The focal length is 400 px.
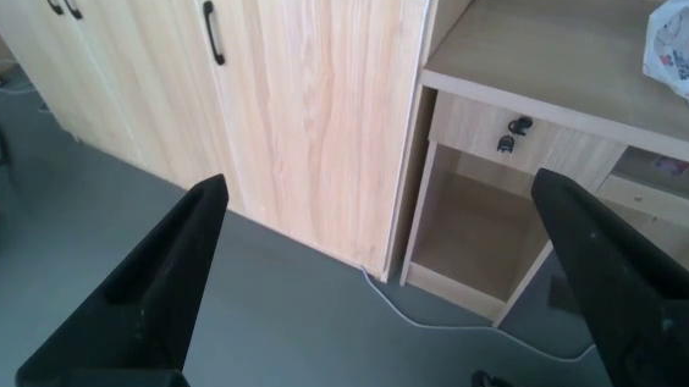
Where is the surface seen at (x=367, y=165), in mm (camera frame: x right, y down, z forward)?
(42, -52, 762)

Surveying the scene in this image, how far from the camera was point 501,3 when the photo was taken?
0.722m

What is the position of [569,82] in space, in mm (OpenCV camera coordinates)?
(322, -158, 577)

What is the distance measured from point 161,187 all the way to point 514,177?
3.210ft

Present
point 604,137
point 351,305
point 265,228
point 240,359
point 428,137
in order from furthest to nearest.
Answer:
1. point 265,228
2. point 351,305
3. point 240,359
4. point 428,137
5. point 604,137

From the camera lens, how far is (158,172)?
3.703 ft

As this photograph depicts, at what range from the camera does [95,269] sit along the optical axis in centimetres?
99.4

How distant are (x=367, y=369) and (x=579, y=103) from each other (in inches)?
26.97

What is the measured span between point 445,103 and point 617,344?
56.4cm

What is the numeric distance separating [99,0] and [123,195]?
1.793 ft

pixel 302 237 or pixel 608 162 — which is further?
pixel 302 237

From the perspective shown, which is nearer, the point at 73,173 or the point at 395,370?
the point at 395,370

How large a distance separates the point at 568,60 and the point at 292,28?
0.426 m

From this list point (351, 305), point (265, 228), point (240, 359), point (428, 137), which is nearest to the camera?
point (428, 137)

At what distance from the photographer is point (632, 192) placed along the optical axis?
58.8 cm

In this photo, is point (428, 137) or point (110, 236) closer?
point (428, 137)

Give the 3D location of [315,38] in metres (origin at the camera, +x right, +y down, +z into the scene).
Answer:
(-0.045, -0.241, 0.628)

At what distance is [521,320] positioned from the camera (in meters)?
0.992

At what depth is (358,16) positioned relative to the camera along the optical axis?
1.894 feet

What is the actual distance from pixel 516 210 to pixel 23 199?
4.450 feet

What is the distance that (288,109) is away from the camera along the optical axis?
2.460 ft

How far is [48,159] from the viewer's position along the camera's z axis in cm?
119.9

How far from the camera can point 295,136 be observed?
2.592 ft
